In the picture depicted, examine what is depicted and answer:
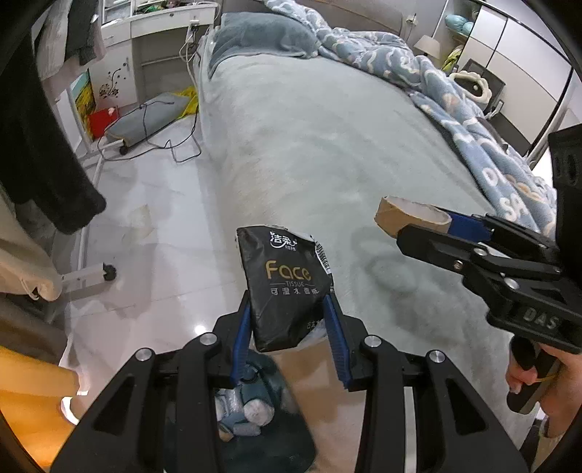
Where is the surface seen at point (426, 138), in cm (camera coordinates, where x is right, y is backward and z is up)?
(29.4, -37.5, 21.9)

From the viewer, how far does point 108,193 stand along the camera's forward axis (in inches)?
26.02

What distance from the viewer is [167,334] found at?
480mm

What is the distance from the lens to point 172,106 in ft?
2.991

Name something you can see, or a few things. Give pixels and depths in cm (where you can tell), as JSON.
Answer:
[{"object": "blue blanket", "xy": [473, 124]}, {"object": "black tissue pack", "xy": [287, 280], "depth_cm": 11.7}, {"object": "bed", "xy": [327, 153], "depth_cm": 26.0}]

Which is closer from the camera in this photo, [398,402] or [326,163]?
[398,402]

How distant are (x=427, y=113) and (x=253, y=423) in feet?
3.044

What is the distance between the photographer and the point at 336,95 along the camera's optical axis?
38.7 centimetres

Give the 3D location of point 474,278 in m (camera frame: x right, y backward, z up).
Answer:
(0.086, -0.077, -0.017)

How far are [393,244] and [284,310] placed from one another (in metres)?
0.140

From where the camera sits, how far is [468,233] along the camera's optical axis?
122 mm

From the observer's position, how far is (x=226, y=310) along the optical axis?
548 mm

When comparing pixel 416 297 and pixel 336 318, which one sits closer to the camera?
pixel 336 318

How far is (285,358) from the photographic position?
0.707 feet

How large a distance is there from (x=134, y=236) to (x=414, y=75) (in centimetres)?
110.4

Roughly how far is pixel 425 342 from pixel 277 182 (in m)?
0.221

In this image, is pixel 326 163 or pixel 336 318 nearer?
pixel 336 318

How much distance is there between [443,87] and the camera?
430 millimetres
